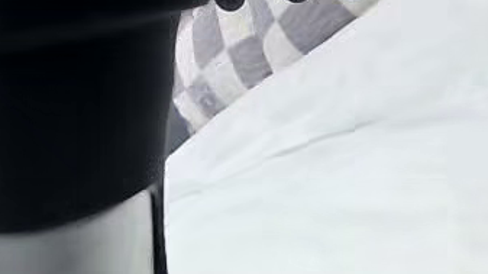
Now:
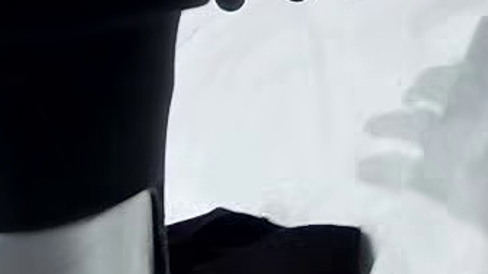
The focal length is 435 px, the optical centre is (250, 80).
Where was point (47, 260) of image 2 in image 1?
on the gripper
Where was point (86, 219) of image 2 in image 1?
on the gripper
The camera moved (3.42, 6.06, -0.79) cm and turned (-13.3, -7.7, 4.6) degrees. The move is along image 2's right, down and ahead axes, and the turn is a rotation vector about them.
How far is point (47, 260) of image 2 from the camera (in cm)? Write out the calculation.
Match in image 1: it moves with the camera, so can't triangulate
Depth ≈ 6.2 cm
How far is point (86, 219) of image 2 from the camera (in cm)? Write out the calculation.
Match in image 1: it moves with the camera, so can't triangulate
Depth ≈ 6.3 cm
